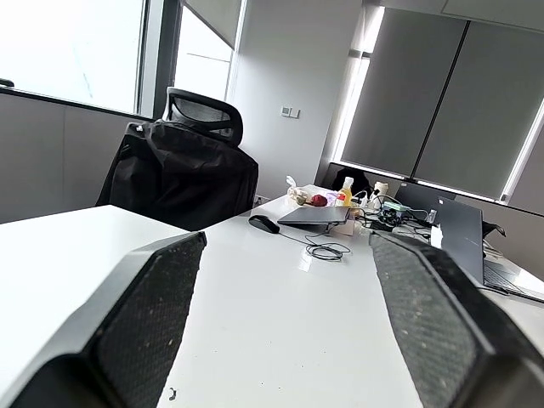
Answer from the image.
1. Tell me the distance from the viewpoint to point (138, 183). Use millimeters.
About 856 millimeters.
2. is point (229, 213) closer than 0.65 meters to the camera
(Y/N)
N.
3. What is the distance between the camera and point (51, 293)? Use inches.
About 13.1 inches.
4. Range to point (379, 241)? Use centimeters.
About 9.3 centimeters.
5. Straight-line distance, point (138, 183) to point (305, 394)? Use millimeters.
About 822 millimeters.
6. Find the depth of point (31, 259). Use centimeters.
About 38.5 centimeters.
